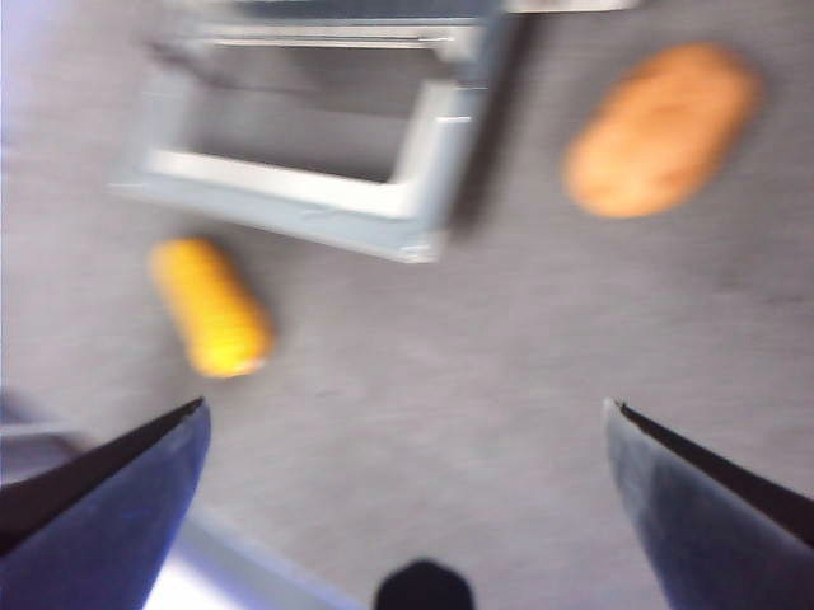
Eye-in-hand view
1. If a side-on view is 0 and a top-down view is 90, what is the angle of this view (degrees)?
62
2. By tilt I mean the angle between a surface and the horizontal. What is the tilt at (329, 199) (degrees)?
3
